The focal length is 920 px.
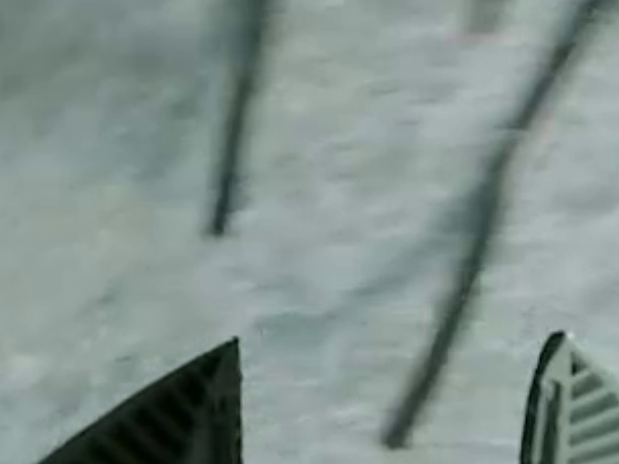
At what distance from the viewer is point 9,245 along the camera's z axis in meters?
0.193

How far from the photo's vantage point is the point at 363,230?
18.9cm

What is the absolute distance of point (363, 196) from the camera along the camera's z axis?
18.7 cm

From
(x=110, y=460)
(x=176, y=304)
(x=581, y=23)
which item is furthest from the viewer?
(x=176, y=304)

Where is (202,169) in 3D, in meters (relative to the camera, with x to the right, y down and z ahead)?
(-0.022, -0.013, 0.186)

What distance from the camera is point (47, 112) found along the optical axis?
0.184 metres

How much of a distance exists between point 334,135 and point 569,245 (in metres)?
0.053

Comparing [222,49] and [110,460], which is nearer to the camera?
[110,460]

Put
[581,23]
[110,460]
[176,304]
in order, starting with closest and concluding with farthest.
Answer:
[110,460] → [581,23] → [176,304]

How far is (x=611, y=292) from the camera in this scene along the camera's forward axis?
191 mm

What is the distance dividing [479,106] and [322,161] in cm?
3.3

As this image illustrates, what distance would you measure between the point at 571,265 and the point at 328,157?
2.15 inches

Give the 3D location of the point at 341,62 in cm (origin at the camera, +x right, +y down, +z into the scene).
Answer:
(0.6, -3.3, 17.9)

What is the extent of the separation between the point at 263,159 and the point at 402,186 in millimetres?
29

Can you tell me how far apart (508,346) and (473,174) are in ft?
0.128

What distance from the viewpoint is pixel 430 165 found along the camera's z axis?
0.185 meters

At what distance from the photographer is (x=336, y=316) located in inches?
7.68

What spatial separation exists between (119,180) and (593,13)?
0.098 meters

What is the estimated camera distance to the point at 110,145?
186mm

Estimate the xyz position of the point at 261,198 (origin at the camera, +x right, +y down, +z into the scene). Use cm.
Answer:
(-1.0, -0.7, 18.8)

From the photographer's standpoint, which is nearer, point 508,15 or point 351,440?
point 508,15

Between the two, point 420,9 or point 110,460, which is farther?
point 420,9

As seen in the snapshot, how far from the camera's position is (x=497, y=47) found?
17.7 cm
